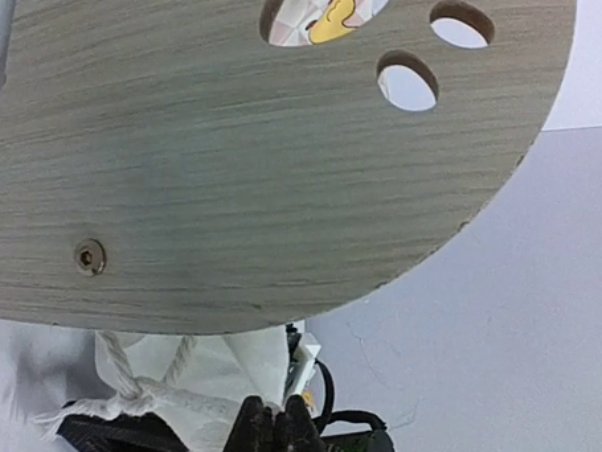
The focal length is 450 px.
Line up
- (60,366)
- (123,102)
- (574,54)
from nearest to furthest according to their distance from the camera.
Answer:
(123,102) < (60,366) < (574,54)

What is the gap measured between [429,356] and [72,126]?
864 millimetres

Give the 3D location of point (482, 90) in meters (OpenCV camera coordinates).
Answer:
(0.047, -0.034, 0.107)

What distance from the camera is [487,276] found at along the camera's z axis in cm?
89.7

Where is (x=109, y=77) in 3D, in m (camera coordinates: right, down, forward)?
(-0.061, -0.046, 0.129)

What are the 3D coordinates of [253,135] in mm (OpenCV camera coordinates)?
(-13, -24, 119)

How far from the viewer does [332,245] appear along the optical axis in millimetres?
113

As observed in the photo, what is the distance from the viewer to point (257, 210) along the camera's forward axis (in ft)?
0.386

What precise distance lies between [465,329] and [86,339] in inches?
30.91

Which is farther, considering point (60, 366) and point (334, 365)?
point (334, 365)

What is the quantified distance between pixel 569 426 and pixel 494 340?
0.253 m

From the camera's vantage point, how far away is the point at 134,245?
12.5 centimetres

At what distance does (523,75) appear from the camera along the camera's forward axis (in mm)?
105

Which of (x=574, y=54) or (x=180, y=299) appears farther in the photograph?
(x=574, y=54)

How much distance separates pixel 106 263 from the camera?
12.6 cm

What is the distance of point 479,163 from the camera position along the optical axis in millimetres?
107

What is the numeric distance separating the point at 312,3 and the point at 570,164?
3.116 feet

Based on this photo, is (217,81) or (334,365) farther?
(334,365)

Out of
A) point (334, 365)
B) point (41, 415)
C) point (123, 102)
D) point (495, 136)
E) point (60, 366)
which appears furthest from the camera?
point (334, 365)

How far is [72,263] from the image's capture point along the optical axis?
129mm

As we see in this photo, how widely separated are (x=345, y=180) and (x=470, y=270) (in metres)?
0.876

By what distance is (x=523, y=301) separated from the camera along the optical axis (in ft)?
2.823

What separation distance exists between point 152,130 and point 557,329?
3.074ft
